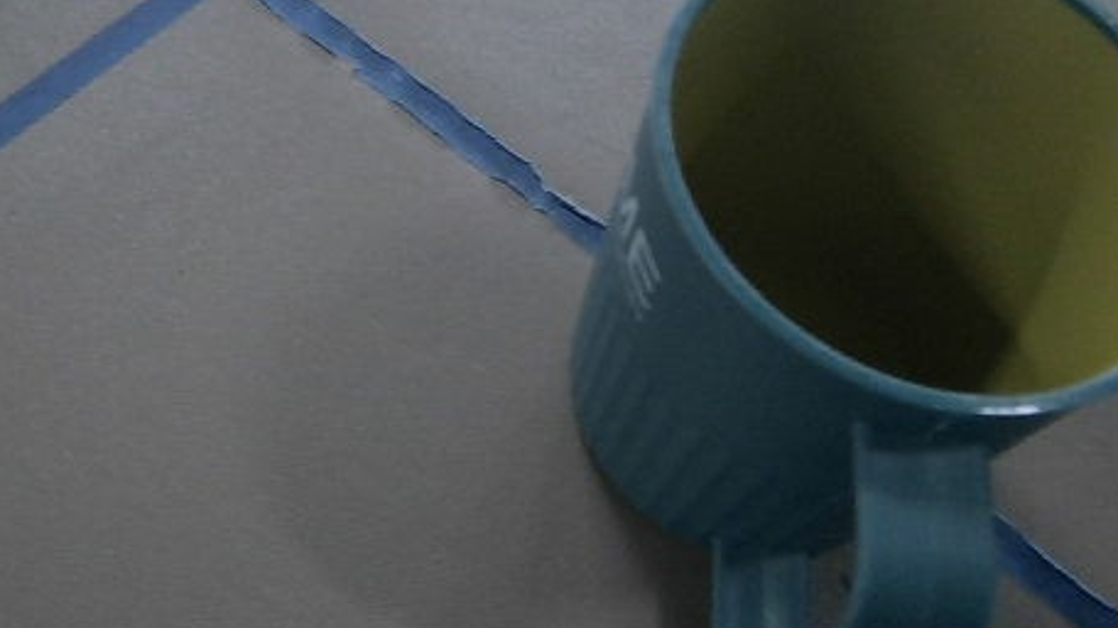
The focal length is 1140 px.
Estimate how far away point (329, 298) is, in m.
0.243
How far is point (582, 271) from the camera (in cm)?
25.3
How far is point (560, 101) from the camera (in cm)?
27.7
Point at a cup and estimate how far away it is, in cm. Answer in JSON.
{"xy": [915, 214], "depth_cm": 22.0}
